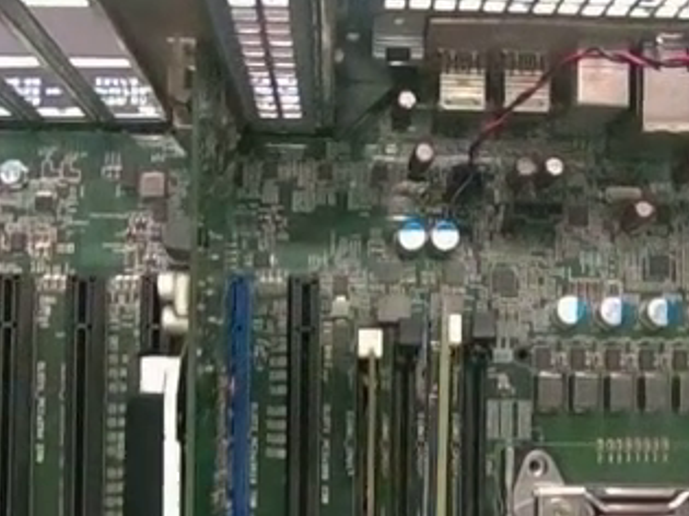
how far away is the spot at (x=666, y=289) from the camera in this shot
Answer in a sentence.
The spot at (x=666, y=289) sits about 252 mm away.
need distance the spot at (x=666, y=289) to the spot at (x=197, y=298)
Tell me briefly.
Around 144 mm, point to point.
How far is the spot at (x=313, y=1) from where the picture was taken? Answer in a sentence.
Its depth is about 172 mm.
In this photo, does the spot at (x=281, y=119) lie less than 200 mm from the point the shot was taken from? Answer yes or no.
no
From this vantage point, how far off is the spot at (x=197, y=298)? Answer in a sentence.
I'd estimate 180 mm.
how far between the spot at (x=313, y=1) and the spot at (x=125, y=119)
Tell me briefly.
roughly 96 mm
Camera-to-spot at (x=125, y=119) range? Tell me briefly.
249 mm.
